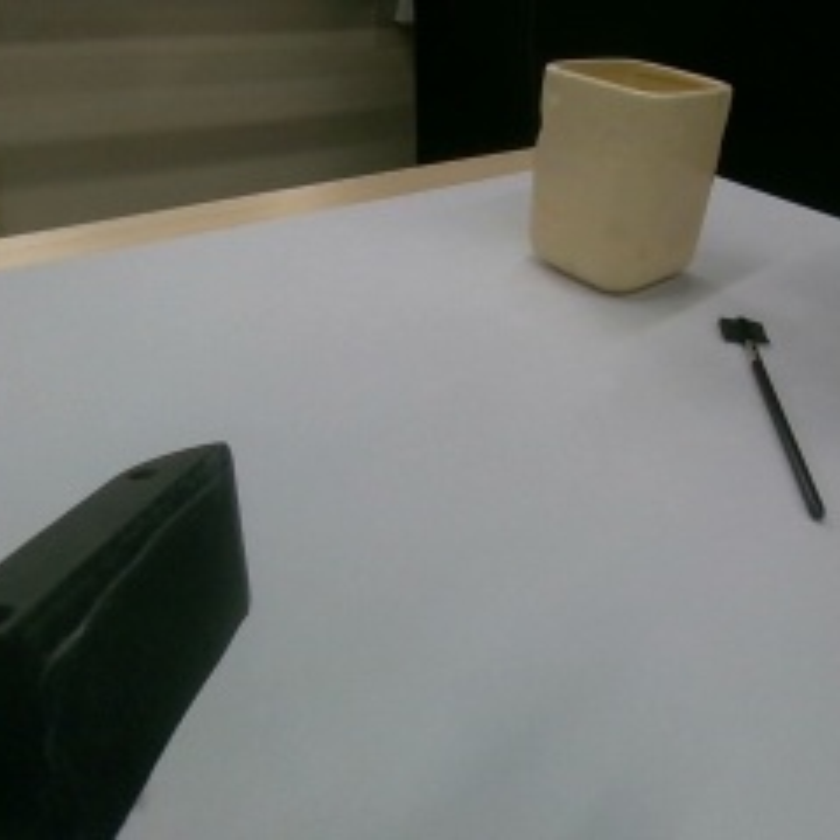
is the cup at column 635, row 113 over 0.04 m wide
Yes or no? yes
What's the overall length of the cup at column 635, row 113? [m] At full length, the cup at column 635, row 113 measures close to 0.137 m.
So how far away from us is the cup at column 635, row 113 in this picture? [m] From the look of it, the cup at column 635, row 113 is 0.371 m from the camera.
